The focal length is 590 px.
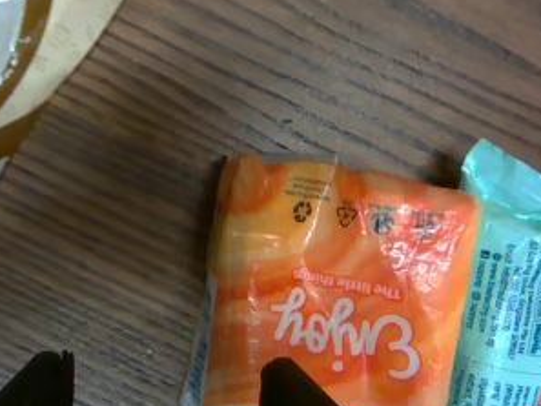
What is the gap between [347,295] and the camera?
0.410ft

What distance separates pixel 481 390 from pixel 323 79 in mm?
77

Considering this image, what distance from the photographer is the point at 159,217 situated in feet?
0.48

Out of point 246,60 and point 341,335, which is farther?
point 246,60

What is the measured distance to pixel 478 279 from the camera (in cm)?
13.6

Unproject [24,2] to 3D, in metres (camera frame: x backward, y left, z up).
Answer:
(-0.122, 0.054, 0.044)

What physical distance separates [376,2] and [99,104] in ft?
0.24

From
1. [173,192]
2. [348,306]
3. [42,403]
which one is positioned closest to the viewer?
[42,403]

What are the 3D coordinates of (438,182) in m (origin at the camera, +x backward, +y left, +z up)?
(-0.155, -0.040, 0.005)

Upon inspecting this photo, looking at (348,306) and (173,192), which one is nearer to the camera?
(348,306)

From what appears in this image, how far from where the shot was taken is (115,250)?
144mm

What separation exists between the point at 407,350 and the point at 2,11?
112mm

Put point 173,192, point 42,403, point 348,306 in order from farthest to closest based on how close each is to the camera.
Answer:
point 173,192
point 348,306
point 42,403

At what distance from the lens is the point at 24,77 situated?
5.08 inches

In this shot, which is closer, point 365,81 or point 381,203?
point 381,203

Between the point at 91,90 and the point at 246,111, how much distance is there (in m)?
0.04

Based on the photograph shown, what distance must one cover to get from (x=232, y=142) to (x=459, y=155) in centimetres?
5.6

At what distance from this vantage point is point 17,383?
0.08 meters

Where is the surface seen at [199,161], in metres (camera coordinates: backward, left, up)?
(-0.146, 0.018, 0.010)

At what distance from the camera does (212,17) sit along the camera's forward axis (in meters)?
0.14

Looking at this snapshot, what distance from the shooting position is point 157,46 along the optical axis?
14.2 cm

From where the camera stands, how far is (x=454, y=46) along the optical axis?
0.15m

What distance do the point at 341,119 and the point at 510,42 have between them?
46mm
